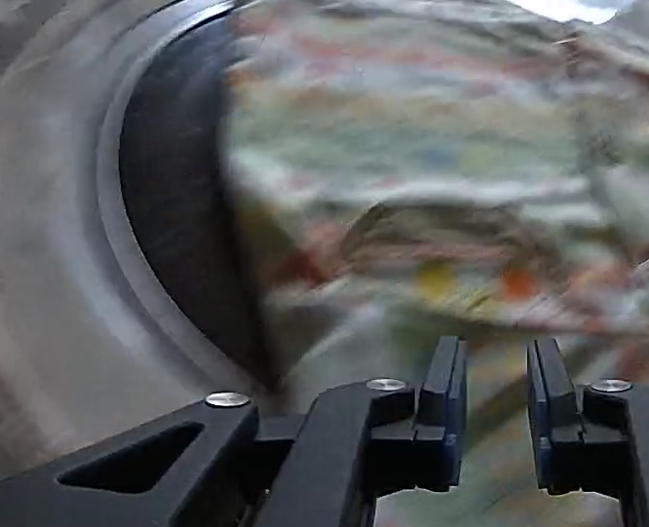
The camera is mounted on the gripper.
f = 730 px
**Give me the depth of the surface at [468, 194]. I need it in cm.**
25.2 cm or so.

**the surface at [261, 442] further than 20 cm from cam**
nope

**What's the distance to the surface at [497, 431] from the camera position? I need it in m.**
Approximately 0.188 m.

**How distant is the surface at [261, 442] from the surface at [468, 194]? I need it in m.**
0.170 m or so.

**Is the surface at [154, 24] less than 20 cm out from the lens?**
nope

